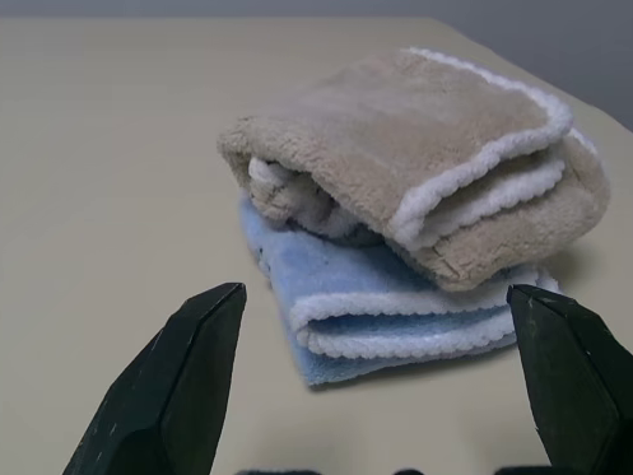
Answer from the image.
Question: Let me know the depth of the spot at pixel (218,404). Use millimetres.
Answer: Approx. 103 millimetres.

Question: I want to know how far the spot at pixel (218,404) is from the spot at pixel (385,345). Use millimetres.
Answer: Approx. 101 millimetres.

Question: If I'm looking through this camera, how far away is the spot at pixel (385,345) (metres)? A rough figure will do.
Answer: Approx. 0.19 metres.

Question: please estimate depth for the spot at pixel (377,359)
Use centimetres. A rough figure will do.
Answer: Approx. 20 centimetres.

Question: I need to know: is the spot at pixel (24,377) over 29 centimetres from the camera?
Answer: No.

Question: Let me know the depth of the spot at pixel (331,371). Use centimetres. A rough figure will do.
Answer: Approx. 19 centimetres.

